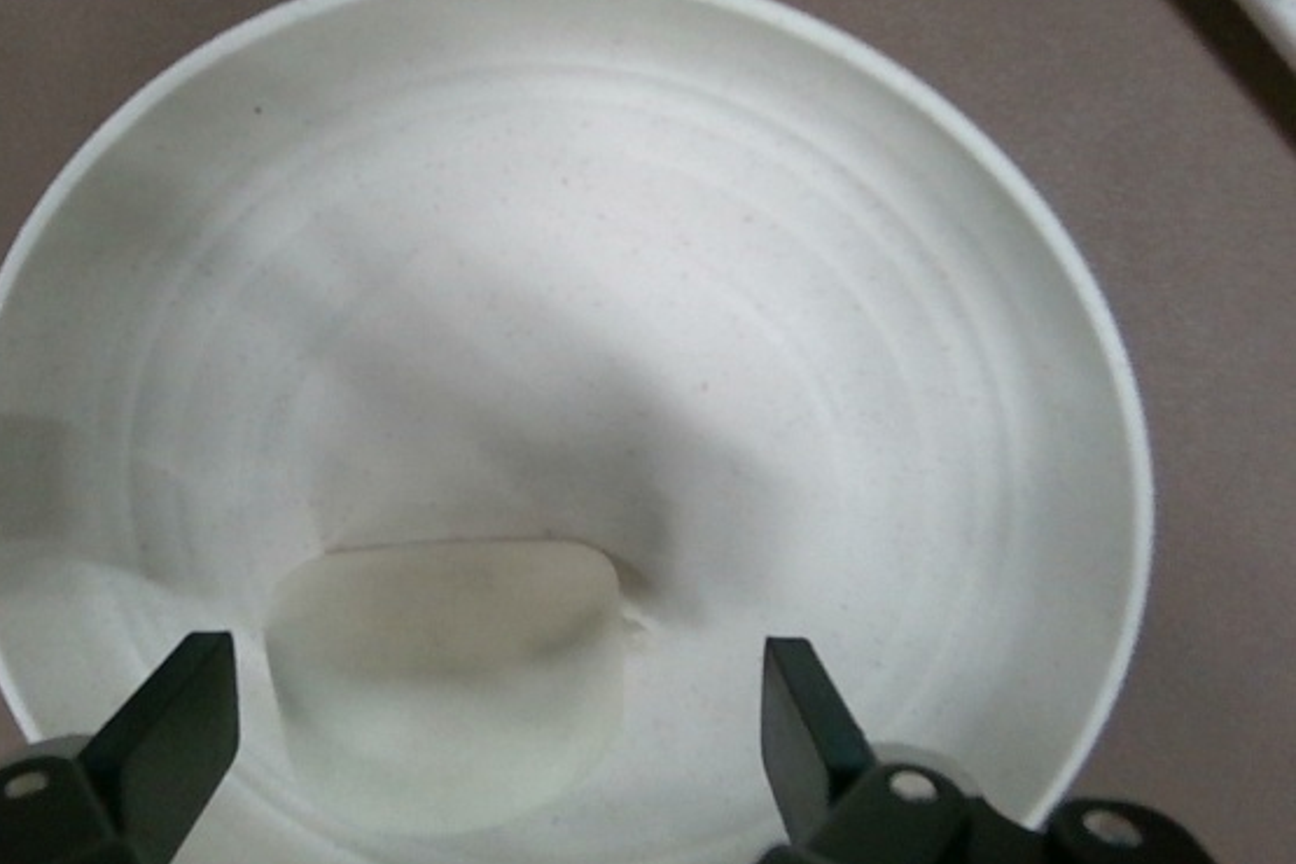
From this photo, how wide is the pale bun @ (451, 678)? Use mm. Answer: 62 millimetres
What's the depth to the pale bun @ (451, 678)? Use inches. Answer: 6.2 inches
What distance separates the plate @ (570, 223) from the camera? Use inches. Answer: 6.2 inches
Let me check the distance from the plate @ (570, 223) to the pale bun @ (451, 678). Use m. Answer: 0.082 metres
